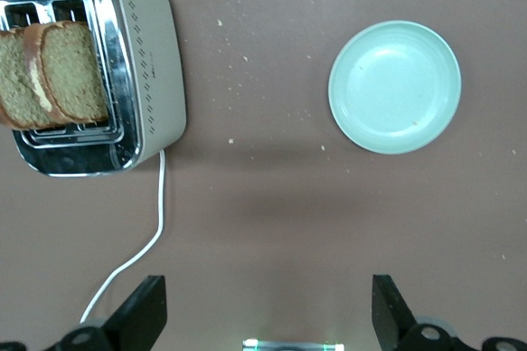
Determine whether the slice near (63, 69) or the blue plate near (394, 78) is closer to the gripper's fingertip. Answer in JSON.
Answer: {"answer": "slice"}
